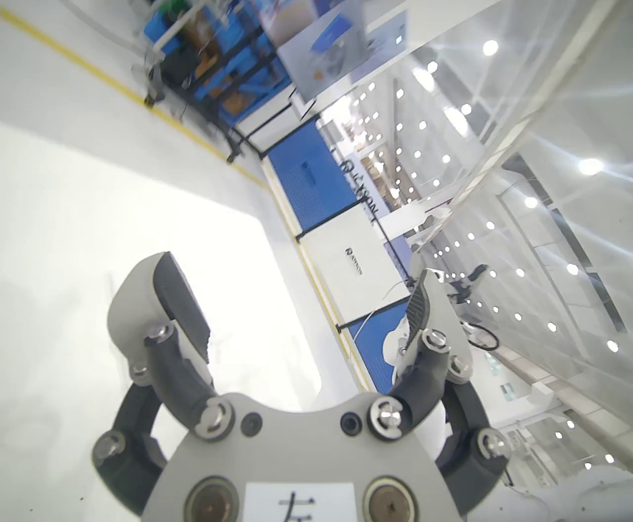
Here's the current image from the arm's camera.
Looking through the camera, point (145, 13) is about 2101 mm away.
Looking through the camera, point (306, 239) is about 3457 mm away.
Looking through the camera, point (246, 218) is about 745 mm away.
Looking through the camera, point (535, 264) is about 5899 mm away.
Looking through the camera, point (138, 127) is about 1481 mm away.
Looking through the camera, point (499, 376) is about 6056 mm away.
